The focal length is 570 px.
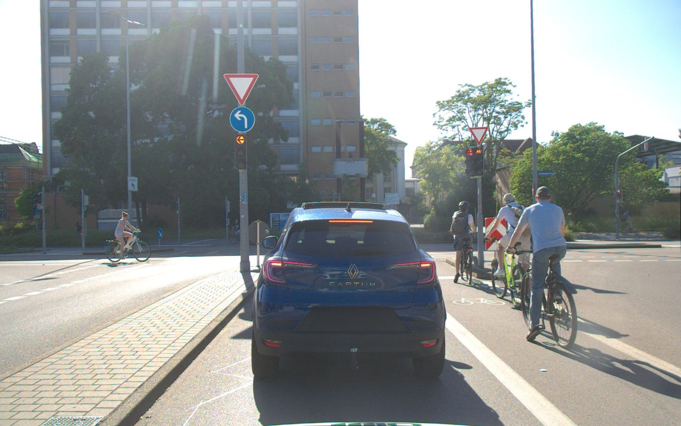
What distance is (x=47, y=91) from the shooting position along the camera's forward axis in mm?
77562

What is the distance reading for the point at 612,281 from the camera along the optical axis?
41.5 feet

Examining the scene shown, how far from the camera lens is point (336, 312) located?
4.86 m

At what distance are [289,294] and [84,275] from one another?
12884 mm

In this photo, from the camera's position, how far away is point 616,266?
15.4 meters

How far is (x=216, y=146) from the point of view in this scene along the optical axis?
170 ft

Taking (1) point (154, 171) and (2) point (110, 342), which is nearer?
(2) point (110, 342)

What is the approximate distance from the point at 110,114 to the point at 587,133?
3919 centimetres

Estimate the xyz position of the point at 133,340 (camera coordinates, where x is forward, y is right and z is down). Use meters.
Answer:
(6.29, -2.34, 1.37)

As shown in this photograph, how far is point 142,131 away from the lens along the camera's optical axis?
50.4 metres

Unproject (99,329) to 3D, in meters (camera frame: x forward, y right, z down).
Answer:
(7.40, -3.19, 1.48)

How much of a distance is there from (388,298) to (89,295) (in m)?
8.32

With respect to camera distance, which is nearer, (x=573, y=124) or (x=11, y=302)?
(x=11, y=302)

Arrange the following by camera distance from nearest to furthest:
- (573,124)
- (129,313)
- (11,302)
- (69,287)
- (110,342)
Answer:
(110,342), (129,313), (11,302), (69,287), (573,124)

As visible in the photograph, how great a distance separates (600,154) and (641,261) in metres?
28.0

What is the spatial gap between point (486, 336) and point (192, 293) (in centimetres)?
521

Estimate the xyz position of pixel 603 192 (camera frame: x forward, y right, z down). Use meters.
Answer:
(46.65, 20.95, -1.35)

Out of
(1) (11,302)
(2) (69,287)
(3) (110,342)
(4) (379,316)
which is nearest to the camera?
(4) (379,316)

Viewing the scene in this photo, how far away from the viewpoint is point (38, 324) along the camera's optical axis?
26.5ft

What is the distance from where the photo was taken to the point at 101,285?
12.7 metres

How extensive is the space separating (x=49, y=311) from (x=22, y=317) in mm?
607

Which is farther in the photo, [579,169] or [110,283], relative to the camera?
[579,169]

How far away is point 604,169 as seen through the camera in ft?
136
